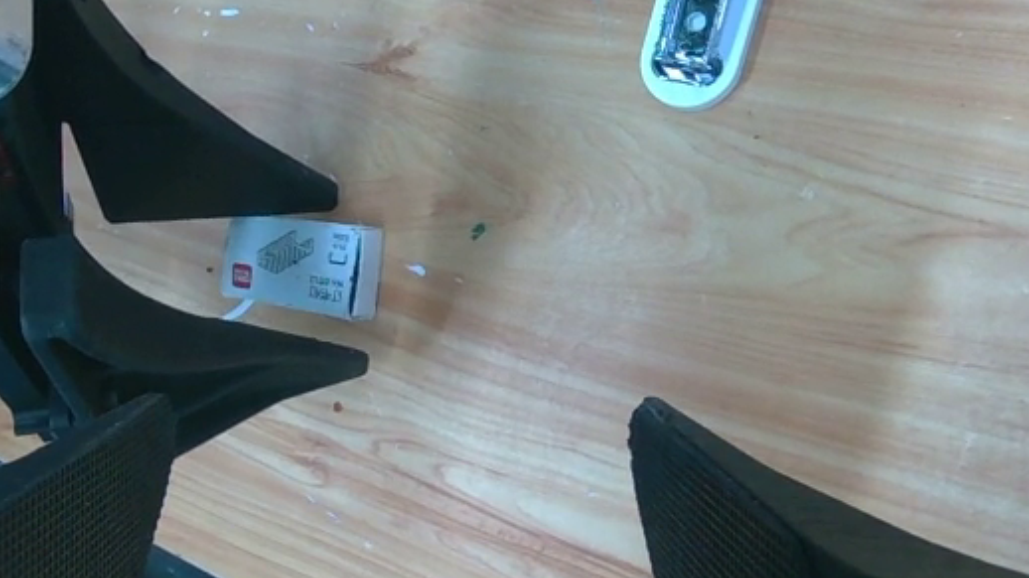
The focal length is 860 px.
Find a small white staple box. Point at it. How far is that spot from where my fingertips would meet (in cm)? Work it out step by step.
Where the fingertips would meet: at (399, 413), depth ~ 14.9 cm
Small white staple box: at (302, 265), depth ~ 29.1 cm
Ahead = object depth - fingertip depth = 29.1 - 14.9 = 14.2 cm
Right of the fingertips ~ -3.8 cm
Down from the fingertips ~ -3.2 cm
Total distance = sqrt(ahead**2 + right**2 + down**2) = sqrt(14.2**2 + (-3.8)**2 + (-3.2)**2) = 15.0 cm
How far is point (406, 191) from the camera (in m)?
0.288
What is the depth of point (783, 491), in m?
0.100
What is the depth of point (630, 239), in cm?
25.4
